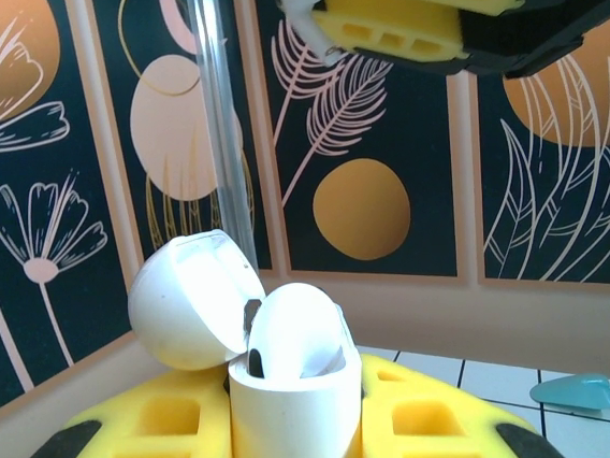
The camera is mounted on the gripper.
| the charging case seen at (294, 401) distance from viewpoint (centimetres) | 5.7 |
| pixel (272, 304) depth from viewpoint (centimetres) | 7.0 |
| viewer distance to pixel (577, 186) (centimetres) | 59.7 |
